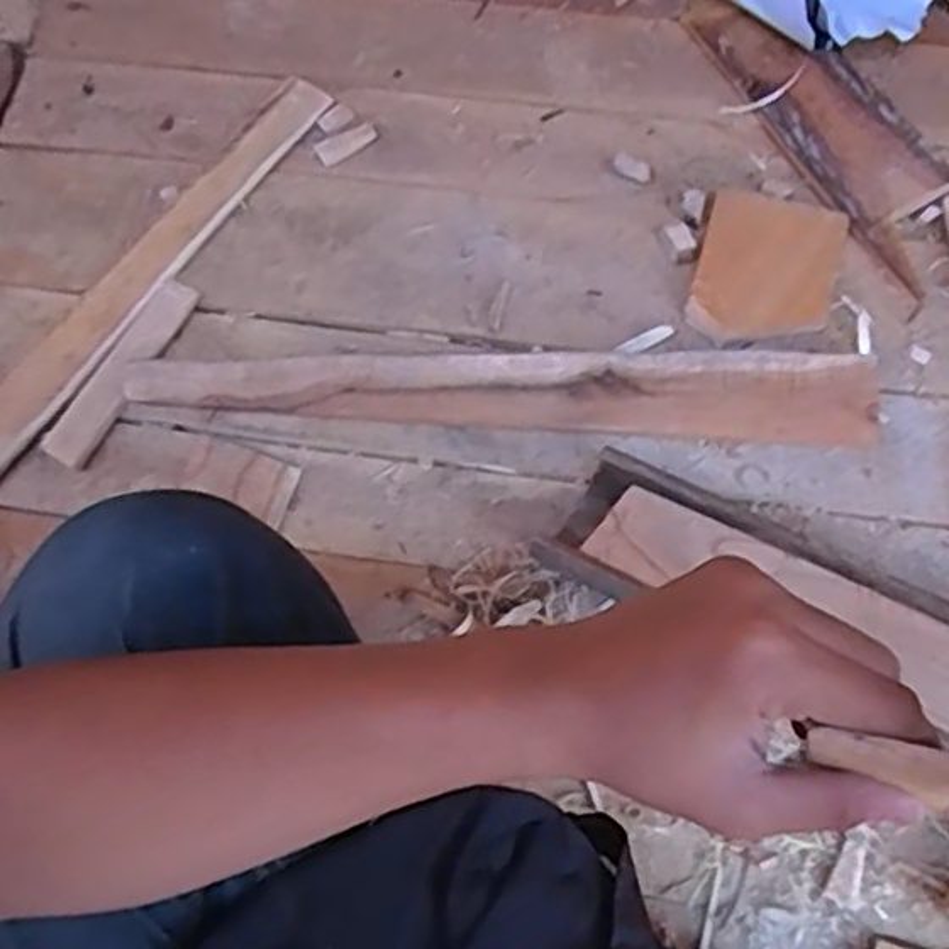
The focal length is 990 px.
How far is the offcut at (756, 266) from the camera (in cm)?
68.8
